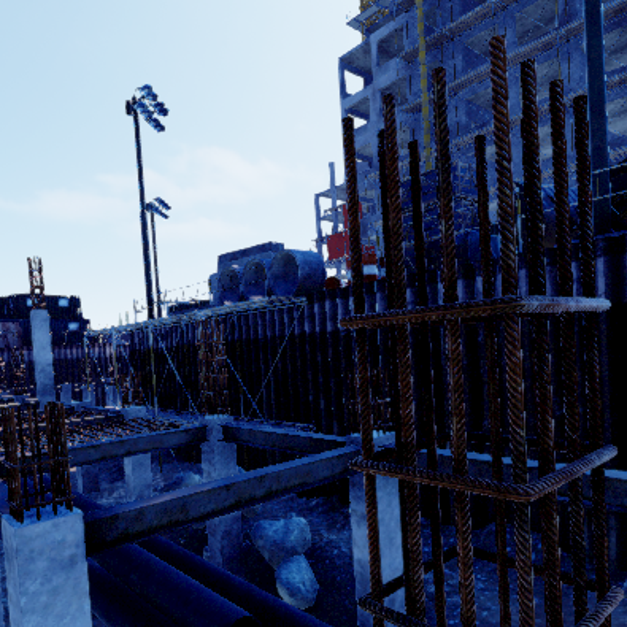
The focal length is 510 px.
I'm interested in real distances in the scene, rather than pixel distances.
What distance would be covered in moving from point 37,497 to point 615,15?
38188 millimetres

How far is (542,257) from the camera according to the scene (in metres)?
1.19

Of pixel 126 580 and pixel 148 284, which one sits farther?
pixel 148 284

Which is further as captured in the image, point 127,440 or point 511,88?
point 511,88

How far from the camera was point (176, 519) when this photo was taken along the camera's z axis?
233 inches

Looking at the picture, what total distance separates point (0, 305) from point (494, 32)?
48.4 meters

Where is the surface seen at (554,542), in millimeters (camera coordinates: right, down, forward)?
(567, 541, 1137)

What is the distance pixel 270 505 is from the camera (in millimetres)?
15752

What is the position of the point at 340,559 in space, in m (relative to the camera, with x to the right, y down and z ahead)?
(0.62, 5.69, 11.12)

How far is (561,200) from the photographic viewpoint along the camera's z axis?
1.30m

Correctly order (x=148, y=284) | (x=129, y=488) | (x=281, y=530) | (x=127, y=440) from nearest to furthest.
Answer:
1. (x=127, y=440)
2. (x=281, y=530)
3. (x=129, y=488)
4. (x=148, y=284)

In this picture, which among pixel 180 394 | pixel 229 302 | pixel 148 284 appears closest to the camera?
pixel 229 302

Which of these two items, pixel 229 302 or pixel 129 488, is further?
pixel 229 302

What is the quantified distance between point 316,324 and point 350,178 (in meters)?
14.1

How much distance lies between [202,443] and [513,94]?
3419cm

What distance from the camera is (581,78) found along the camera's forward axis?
1305 inches

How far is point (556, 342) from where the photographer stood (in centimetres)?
1020

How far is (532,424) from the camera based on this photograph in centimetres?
1046

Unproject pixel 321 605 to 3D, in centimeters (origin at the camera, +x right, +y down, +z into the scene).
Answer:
(16, 610, 996)

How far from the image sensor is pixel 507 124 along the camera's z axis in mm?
1108

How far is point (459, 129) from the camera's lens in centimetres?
3929

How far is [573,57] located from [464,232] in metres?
27.5

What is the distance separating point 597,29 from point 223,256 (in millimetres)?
19357
